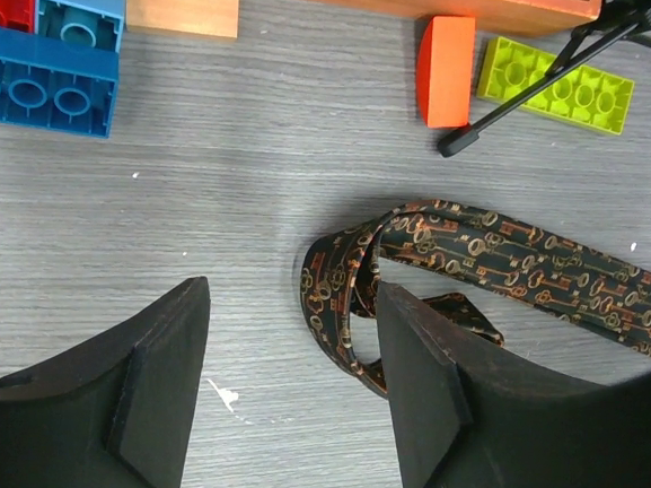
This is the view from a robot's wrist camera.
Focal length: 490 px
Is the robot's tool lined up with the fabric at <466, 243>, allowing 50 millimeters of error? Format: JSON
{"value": false}
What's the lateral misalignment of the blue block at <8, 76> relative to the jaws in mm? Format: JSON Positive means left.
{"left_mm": 107}
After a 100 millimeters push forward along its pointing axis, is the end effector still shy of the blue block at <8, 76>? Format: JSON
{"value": false}
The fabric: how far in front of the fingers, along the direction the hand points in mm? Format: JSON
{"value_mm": 87}
